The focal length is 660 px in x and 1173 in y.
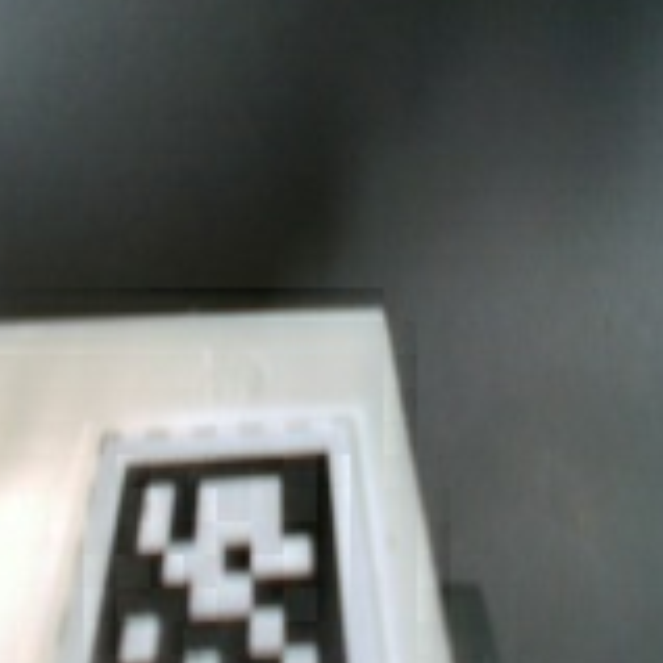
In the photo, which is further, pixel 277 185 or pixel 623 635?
pixel 623 635

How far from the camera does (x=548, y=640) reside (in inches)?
5.04

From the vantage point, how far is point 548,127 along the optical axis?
4.09 inches

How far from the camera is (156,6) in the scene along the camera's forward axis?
9.8 centimetres

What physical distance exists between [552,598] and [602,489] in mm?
15

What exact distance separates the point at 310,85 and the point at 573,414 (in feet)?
0.18

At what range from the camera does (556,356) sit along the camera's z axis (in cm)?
11.3

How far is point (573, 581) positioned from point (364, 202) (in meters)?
0.06

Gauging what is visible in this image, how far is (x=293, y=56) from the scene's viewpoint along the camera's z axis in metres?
0.10

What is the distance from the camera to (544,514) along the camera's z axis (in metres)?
0.12

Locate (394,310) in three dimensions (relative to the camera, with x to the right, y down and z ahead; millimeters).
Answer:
(10, -2, 111)

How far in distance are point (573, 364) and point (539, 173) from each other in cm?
2.1

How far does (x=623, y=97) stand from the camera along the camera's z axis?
103 mm

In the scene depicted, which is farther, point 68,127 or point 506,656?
point 506,656

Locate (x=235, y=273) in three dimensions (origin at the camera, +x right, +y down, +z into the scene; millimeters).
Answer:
(-16, -5, 109)

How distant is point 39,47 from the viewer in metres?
0.10

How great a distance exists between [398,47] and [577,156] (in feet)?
0.10

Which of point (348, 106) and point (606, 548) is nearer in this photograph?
point (348, 106)

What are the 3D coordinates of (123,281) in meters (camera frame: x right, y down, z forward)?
(-0.035, -0.005, 0.109)

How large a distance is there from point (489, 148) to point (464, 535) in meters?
0.04

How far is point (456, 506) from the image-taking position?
0.12m
